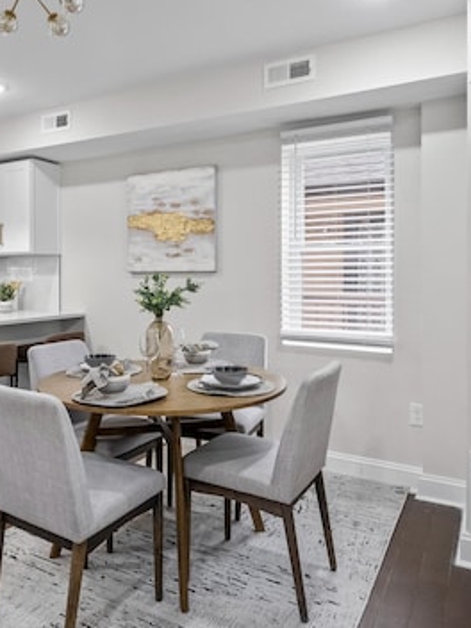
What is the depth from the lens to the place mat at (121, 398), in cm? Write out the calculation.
Edges: (74, 401), (164, 387)
Real span across the line of sight ~ 35.3 cm
Apparent span = sqrt((164 - 74)**2 + (401 - 387)**2) = 91 px
Focal length ~ 540 px
Depth = focal length * real span / apparent span = 540 * 35.3 / 91 = 209.5 cm
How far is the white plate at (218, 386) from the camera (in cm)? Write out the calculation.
Edges: (200, 382), (263, 382)
Real span across the line of sight ~ 26.6 cm
Apparent span = 263 - 200 = 63 px
Depth = focal length * real span / apparent span = 540 * 26.6 / 63 = 228.0 cm
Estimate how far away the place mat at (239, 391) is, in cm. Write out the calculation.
Edges: (187, 387), (270, 388)
Real span across the line of sight ~ 34.5 cm
Apparent span = sqrt((270 - 187)**2 + (388 - 387)**2) = 83 px
Depth = focal length * real span / apparent span = 540 * 34.5 / 83 = 224.5 cm
